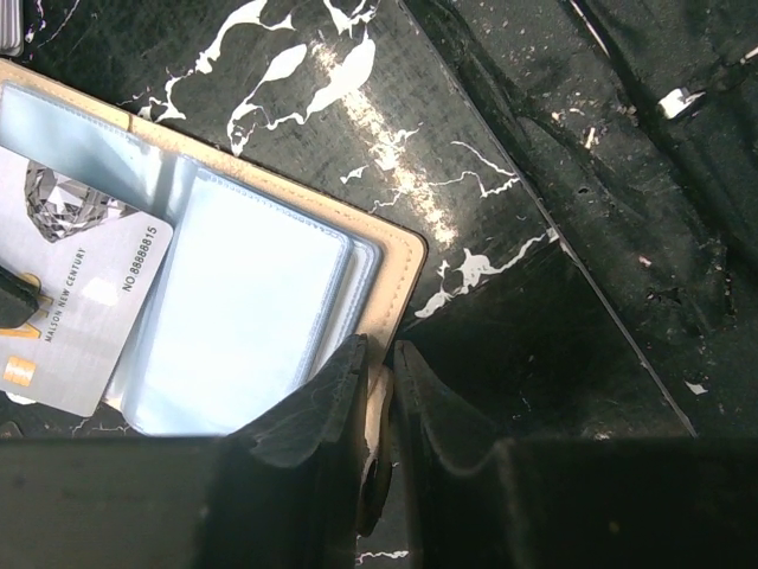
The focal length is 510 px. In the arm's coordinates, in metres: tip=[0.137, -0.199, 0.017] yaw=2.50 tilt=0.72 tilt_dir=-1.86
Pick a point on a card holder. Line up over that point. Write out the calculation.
Card holder: pixel (397, 255)
Spot straight below the gripper: (382, 346)
Offset right in the picture ≈ 0.004 m
Offset up in the picture ≈ 0.028 m
Picture right, in the arm's axes = (cos(yaw), sin(yaw)) = (cos(2.50), sin(2.50)) = (-0.801, 0.598)
Picture up, in the arm's axes = (-sin(yaw), cos(yaw)) = (-0.598, -0.801)
Move = offset right × picture right + offset up × picture up = 0.004 × (-0.801, 0.598) + 0.028 × (-0.598, -0.801) = (-0.020, -0.020) m
Goal = tip + move = (0.137, -0.199) + (-0.020, -0.020) = (0.117, -0.219) m
Distance to move = √((-0.020)² + (-0.020)²) = 0.028 m
Already lined up (within 0.02 m)? 0.028 ≥ 0.02, so no
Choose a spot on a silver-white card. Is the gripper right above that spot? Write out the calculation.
Silver-white card: pixel (71, 308)
Spot straight below the gripper: (382, 346)
Offset right in the picture ≈ -0.102 m
Offset up in the picture ≈ 0.008 m
Picture right, in the arm's axes = (cos(yaw), sin(yaw)) = (cos(2.50), sin(2.50)) = (-0.801, 0.598)
Picture up, in the arm's axes = (-sin(yaw), cos(yaw)) = (-0.598, -0.801)
Move = offset right × picture right + offset up × picture up = -0.102 × (-0.801, 0.598) + 0.008 × (-0.598, -0.801) = (0.077, -0.067) m
Goal = tip + move = (0.137, -0.199) + (0.077, -0.067) = (0.214, -0.266) m
Distance to move = √(0.077² + (-0.067)²) = 0.102 m
Lined up (within 0.02 m)? 0.102 ≥ 0.02, so no
